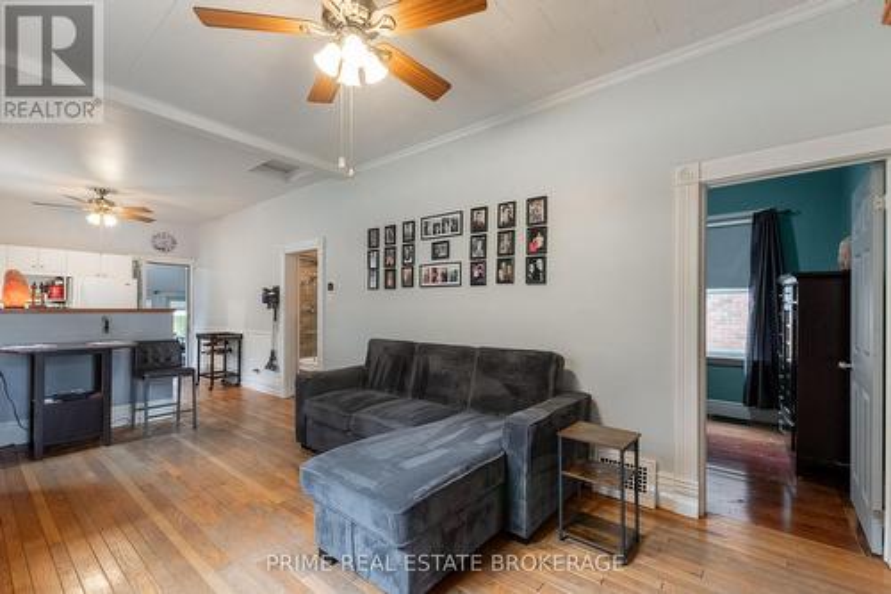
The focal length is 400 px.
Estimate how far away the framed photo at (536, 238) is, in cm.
306.1
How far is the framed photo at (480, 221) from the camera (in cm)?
339.2
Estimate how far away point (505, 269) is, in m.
3.238
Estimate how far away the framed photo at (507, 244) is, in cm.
322.1
